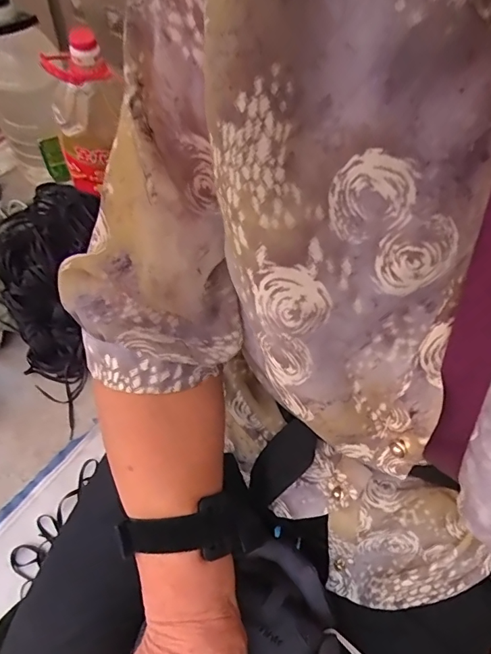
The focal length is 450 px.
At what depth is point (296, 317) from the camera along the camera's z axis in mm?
176

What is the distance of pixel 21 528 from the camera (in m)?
0.720

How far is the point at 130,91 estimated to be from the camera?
19.9 cm

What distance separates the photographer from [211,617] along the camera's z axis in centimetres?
23.7

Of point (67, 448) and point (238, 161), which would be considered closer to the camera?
point (238, 161)

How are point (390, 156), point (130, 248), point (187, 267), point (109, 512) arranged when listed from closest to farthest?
point (390, 156), point (187, 267), point (130, 248), point (109, 512)

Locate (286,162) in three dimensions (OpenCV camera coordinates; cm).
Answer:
(1.3, -5.2, 16.0)

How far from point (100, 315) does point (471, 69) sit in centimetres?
16.9

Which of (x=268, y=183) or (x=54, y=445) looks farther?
(x=54, y=445)

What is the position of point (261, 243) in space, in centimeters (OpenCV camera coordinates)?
(0.6, -2.8, 16.8)

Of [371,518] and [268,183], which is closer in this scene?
[268,183]

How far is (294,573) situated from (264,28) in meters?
0.320

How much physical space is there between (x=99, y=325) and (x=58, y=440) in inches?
28.12

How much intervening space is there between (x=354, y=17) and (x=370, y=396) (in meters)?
0.141

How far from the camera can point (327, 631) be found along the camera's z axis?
0.293 meters

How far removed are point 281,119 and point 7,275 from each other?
945 mm

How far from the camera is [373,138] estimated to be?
151 mm

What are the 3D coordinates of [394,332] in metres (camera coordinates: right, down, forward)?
(0.064, 0.004, 0.196)

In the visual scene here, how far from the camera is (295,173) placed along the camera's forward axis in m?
0.162

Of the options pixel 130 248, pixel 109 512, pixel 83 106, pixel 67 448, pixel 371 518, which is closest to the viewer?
pixel 130 248

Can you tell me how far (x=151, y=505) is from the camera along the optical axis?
235mm

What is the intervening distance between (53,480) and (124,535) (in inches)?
24.07

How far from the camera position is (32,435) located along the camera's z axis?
0.837 metres
